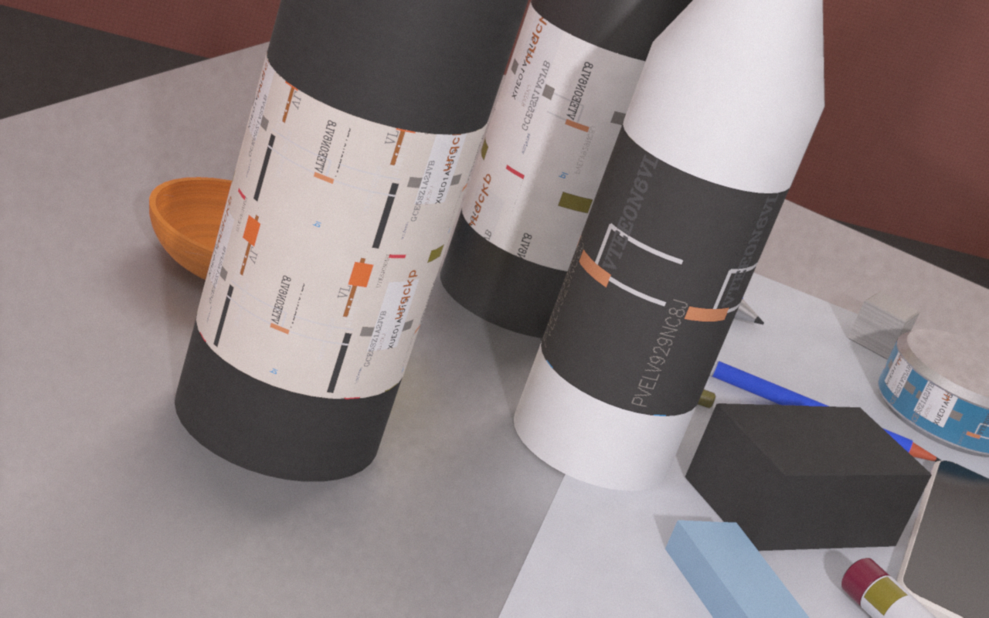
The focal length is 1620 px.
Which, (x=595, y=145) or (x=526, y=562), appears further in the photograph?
(x=595, y=145)

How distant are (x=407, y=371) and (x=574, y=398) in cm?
9.2

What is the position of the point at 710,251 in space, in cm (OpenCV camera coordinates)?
(8.9, -2.4, 67.1)

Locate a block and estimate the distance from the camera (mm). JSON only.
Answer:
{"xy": [882, 324], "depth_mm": 954}

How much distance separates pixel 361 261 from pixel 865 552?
0.289 metres

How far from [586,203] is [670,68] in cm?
15.8

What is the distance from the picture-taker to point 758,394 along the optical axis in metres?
0.853

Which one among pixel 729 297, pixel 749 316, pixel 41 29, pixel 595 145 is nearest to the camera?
pixel 729 297

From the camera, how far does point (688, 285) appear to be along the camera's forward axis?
677 mm

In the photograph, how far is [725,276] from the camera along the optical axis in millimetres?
681

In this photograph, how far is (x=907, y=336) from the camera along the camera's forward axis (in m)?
0.902

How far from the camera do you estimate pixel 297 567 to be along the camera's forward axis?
1.963 ft

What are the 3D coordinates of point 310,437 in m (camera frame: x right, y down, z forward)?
(-0.073, 0.051, 0.640)

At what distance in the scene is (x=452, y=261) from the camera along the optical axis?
848 millimetres

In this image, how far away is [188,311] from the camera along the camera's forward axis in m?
0.744

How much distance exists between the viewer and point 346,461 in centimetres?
65.7

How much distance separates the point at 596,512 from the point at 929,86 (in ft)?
11.711

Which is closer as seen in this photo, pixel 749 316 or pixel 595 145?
pixel 595 145
